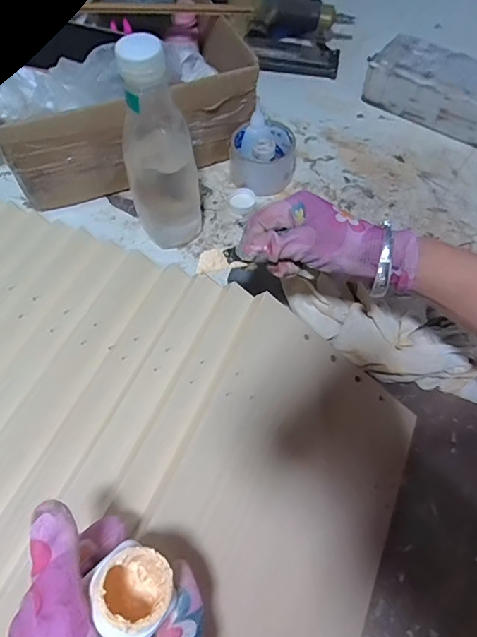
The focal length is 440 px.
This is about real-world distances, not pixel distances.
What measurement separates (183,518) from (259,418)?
83 mm

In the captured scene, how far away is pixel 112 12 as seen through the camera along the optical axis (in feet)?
1.945

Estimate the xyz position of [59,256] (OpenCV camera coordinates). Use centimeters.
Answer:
(-14.4, -5.0, 35.4)

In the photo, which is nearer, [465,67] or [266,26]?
[465,67]

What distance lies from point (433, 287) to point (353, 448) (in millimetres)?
146

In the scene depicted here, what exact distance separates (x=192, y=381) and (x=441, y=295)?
20.4cm

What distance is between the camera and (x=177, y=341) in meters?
0.324

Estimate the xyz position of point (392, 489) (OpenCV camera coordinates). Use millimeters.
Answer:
(134, 148, 380)

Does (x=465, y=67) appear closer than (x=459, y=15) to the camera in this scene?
Yes

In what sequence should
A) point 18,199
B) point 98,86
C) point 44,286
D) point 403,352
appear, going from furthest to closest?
1. point 18,199
2. point 98,86
3. point 403,352
4. point 44,286

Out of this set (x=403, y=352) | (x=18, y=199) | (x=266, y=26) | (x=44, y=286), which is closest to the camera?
(x=44, y=286)

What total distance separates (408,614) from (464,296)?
0.832ft

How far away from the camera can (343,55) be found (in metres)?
0.754

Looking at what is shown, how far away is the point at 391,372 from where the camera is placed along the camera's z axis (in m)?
0.414

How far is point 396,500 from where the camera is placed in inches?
14.95

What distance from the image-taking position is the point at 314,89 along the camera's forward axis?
71.6 cm

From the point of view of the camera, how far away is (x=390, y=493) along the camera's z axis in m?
0.378

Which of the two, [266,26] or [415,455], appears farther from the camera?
[266,26]

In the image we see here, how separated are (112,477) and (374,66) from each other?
67.8 centimetres

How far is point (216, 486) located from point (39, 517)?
4.89 inches

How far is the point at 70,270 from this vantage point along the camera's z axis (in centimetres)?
34.8

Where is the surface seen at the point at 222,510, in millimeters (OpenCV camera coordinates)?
(-10, 124, 282)

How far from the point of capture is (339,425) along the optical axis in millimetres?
362
